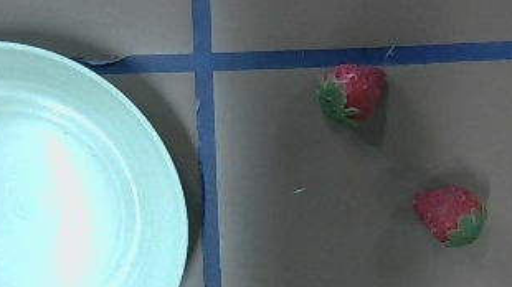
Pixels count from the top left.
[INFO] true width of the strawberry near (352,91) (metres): 0.031
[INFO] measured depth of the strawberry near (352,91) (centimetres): 38.3
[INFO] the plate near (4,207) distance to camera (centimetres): 42.8
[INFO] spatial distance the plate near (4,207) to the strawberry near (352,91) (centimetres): 20.1
